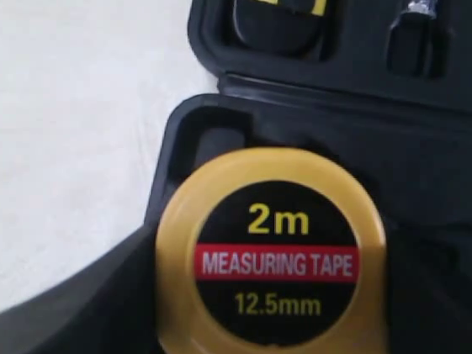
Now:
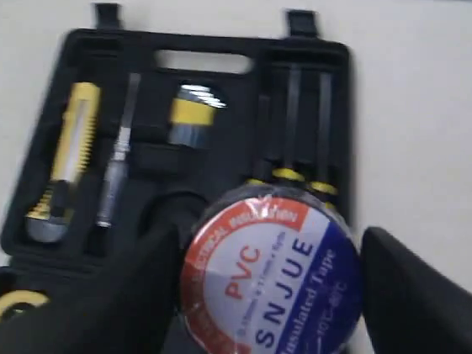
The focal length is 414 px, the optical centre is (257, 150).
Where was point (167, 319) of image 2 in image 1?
on the gripper
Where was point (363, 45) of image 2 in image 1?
out of view
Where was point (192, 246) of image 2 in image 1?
moved
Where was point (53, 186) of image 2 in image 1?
out of view
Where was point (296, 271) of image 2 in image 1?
out of view
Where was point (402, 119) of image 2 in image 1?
out of view
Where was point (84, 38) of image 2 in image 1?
out of view
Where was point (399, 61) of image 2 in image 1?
out of view
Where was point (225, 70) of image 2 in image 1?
out of view
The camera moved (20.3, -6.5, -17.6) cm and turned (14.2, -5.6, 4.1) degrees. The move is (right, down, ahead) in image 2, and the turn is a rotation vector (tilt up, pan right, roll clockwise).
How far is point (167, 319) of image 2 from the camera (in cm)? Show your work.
Same point in image 1: it moves with the camera, so can't triangulate
Estimated depth ~ 10.8 cm
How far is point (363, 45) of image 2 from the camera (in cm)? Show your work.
Same point in image 1: out of view, so can't triangulate
Estimated depth ~ 38.0 cm
